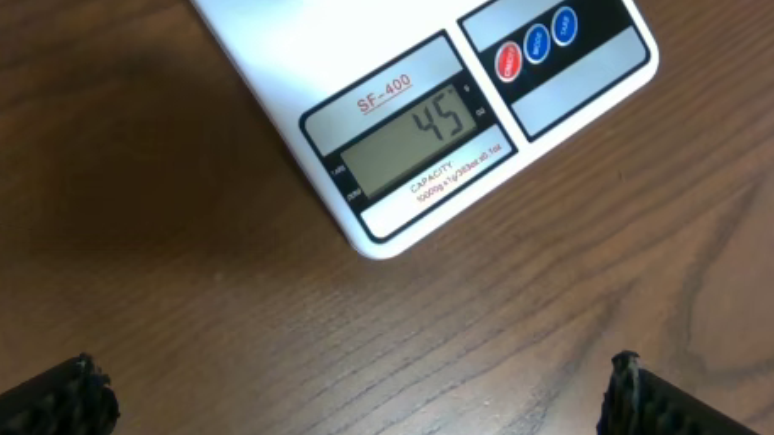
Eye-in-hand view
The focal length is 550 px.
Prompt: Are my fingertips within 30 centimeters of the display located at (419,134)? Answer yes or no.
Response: Yes.

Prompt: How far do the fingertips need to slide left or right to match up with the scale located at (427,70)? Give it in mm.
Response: Right: 25 millimeters.

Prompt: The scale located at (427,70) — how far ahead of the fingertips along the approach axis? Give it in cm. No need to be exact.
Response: 14 centimeters.

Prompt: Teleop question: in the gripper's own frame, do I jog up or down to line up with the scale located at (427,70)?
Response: Up.

